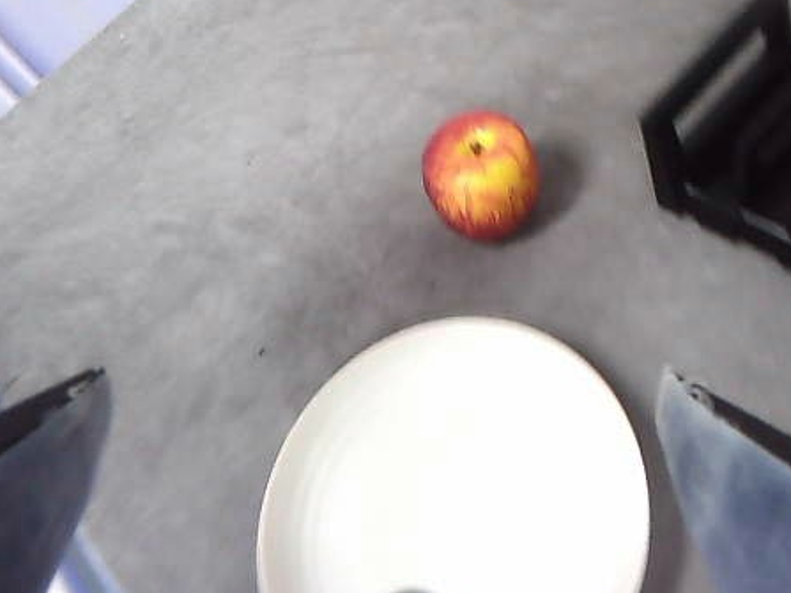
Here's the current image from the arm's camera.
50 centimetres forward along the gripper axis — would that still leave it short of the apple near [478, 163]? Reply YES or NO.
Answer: NO
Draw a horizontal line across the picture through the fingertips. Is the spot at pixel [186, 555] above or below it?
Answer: below
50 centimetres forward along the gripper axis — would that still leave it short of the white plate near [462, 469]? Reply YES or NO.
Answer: NO
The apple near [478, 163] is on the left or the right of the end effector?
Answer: right
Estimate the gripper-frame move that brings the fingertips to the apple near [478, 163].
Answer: 4.5 centimetres right, 5.6 centimetres down and 33.3 centimetres forward
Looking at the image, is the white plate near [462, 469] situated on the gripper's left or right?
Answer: right
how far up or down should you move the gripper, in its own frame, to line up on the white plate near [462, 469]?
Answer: 19.9 centimetres down
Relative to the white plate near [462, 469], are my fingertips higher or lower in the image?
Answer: higher
